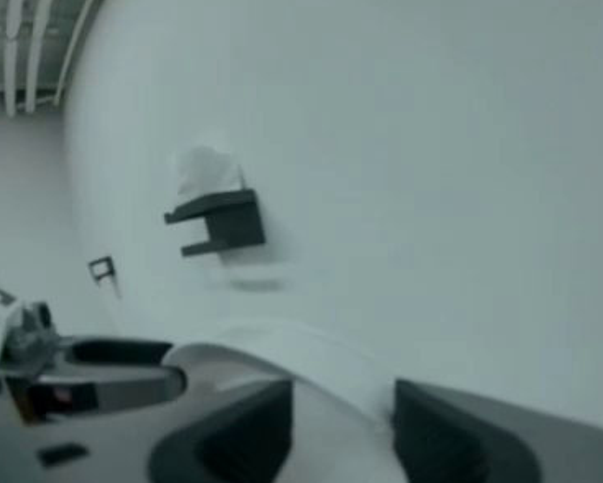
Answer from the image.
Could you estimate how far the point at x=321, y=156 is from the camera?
0.340 metres
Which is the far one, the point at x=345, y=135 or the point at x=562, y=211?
the point at x=345, y=135
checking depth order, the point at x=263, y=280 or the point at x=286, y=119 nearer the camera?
the point at x=286, y=119
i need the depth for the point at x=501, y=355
0.238 metres
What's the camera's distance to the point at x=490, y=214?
0.227 metres
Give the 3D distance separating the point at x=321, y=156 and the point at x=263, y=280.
0.250 metres
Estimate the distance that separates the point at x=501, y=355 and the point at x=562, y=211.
0.199 metres
